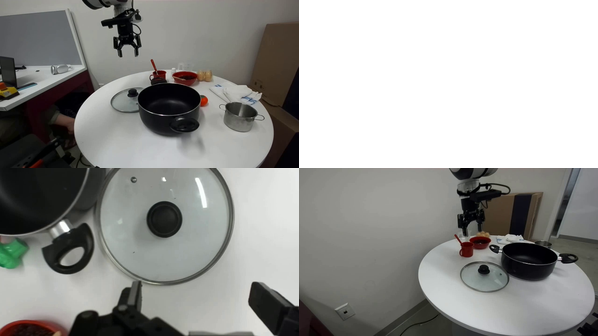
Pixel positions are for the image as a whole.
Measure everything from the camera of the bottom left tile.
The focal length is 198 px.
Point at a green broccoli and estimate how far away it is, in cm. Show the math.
Location: (5, 253)
Edges: (7, 243), (10, 269)
Size in pixels = sqrt((10 - 7)**2 + (269 - 243)**2) = 26 px
True size ~ 4.6 cm
Distance = focal length * true size / size in pixels = 198 * 4.6 / 26 = 35.0 cm
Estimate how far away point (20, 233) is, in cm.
28.9
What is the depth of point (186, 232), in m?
0.37
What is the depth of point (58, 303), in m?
0.41
